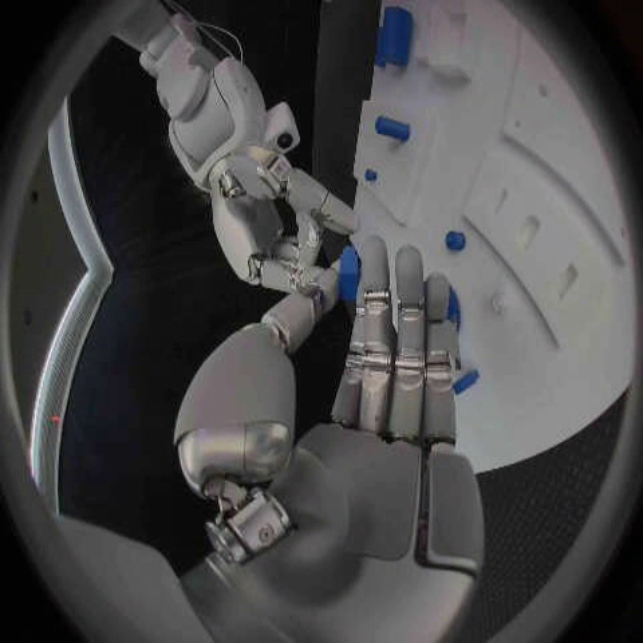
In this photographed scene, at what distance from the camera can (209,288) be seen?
3.298 feet

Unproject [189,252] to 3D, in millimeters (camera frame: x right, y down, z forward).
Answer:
(-1065, -442, 1179)

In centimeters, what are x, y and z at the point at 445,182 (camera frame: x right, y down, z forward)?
(11.5, -10.6, 13.2)

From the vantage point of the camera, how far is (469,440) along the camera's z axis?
14.6 cm

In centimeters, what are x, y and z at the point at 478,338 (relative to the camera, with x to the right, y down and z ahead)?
(14.2, 1.2, 13.2)

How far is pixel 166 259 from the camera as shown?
1163mm

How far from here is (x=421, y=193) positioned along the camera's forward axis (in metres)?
0.17

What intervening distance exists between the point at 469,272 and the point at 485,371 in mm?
75

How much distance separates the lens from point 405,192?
0.18 metres

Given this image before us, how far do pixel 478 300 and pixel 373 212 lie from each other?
0.20 m

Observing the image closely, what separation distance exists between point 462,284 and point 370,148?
0.642ft

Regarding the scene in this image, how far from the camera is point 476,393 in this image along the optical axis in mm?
138

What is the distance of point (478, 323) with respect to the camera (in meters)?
0.13

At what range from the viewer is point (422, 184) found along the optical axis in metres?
0.16

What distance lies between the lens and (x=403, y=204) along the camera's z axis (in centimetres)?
18.8
